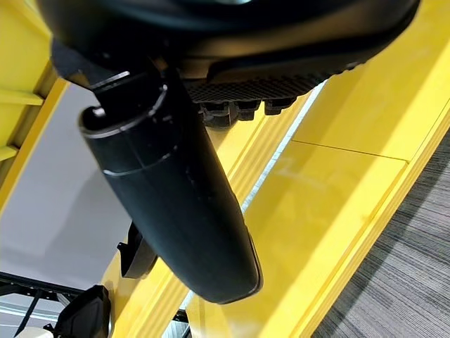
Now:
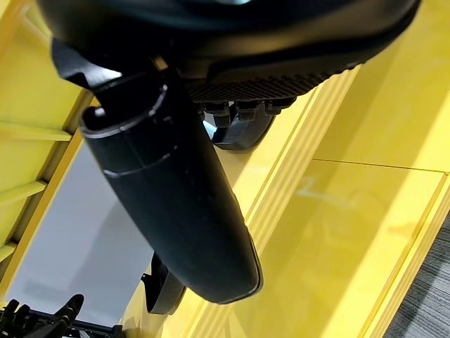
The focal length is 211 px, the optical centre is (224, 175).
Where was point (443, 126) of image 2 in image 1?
[413, 117]
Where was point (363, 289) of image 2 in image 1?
[322, 260]
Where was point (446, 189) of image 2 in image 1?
[406, 176]
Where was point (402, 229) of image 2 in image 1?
[362, 210]
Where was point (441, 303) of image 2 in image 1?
[389, 276]
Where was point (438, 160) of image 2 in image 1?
[403, 149]
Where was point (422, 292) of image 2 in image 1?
[374, 266]
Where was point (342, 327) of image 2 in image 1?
[300, 292]
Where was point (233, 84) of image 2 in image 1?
on the gripper
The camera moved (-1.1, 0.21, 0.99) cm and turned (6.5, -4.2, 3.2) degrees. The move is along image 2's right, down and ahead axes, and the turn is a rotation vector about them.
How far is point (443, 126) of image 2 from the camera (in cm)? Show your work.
Match in image 1: (413, 117)
Lens distortion: small
Without the rotation = (413, 117) rotated by (-6.5, 4.2, -3.2) degrees = (434, 128)
Disparity in x = 434 − 443 = -9 px, too small to triangulate
Estimated depth ≈ 38.8 cm
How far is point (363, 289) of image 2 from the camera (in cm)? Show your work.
Match in image 1: (322, 260)
Lens distortion: small
Without the rotation = (322, 260) rotated by (-6.5, 4.2, -3.2) degrees = (353, 287)
Disparity in x = 353 − 363 = -10 px
Pixels from centre = 353 − 224 = 129 px
Depth = (focal length × move right − pixels from centre × move ahead) ÷ disparity = (211 × (-1.1) − 129 × 0.99) ÷ (-10) = (-232.1 − 127.71) ÷ (-10) = -359.81 ÷ (-10) = 36.0 cm
